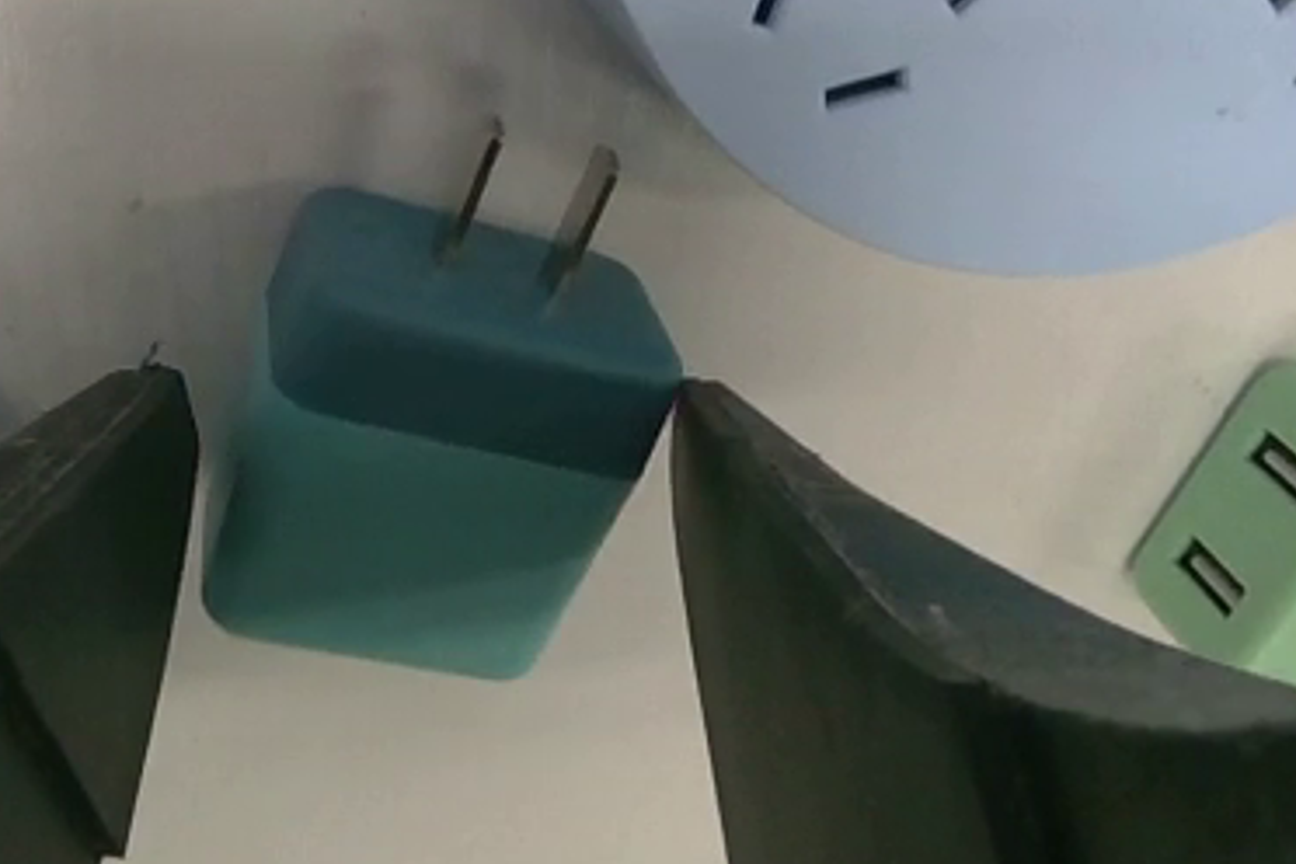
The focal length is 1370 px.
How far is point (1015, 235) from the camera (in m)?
0.131
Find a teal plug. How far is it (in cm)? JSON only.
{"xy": [461, 388], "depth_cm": 13.4}
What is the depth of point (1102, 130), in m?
0.127
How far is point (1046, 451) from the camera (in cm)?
18.1
